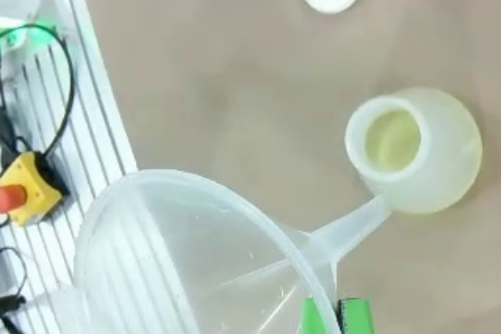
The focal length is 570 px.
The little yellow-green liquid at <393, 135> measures 0.032 m across.
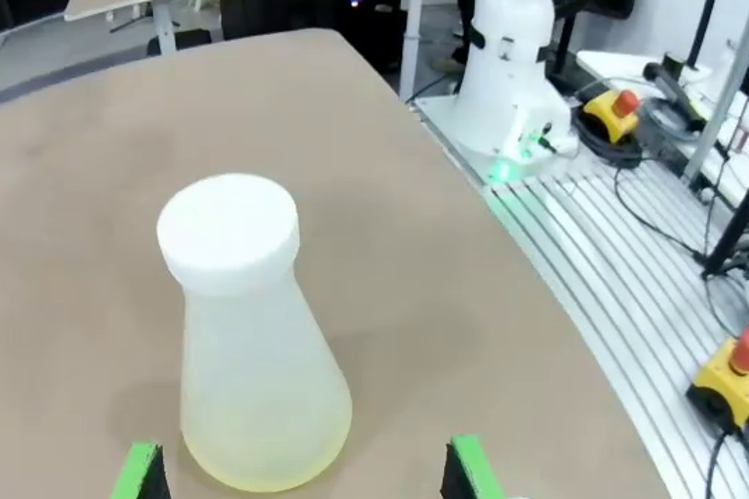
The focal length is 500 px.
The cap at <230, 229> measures 0.049 m across.
